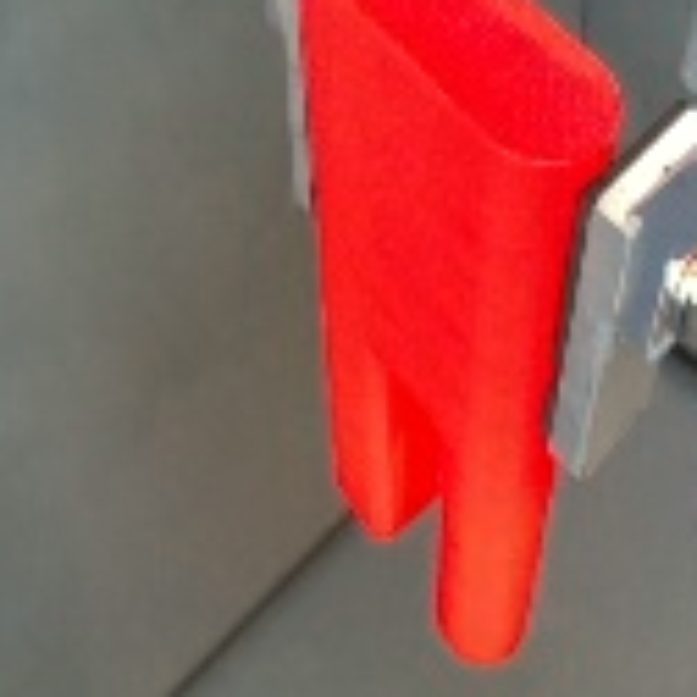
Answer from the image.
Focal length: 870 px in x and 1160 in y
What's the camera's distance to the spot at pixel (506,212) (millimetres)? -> 111
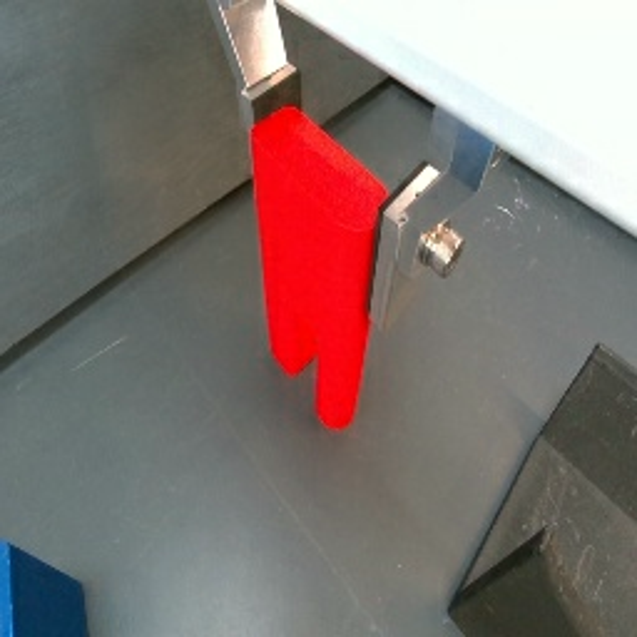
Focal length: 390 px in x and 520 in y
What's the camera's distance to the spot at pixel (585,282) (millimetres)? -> 237
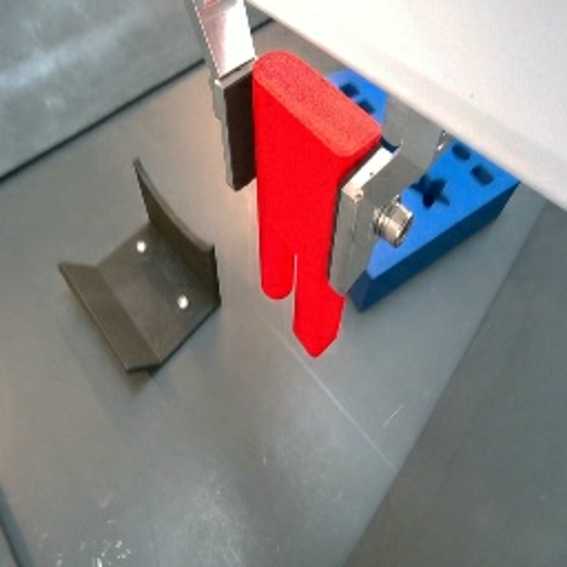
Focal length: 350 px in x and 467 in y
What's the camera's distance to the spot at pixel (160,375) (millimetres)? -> 332
